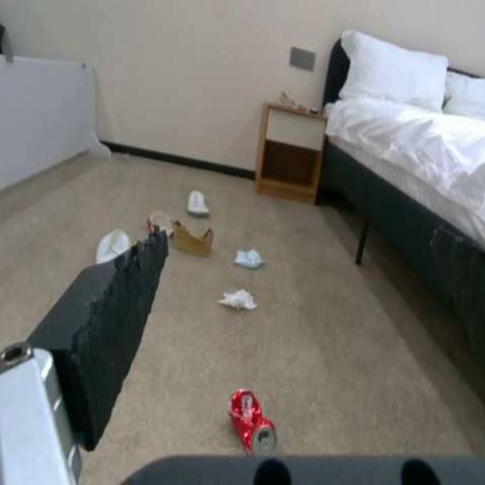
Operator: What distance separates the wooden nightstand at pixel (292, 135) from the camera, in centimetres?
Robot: about 209.4 centimetres
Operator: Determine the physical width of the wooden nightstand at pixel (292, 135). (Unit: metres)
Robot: about 0.417 metres
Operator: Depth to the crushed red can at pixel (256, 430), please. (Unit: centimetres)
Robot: about 62.0 centimetres
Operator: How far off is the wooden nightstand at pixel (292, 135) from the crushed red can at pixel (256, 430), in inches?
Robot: about 65.8 inches
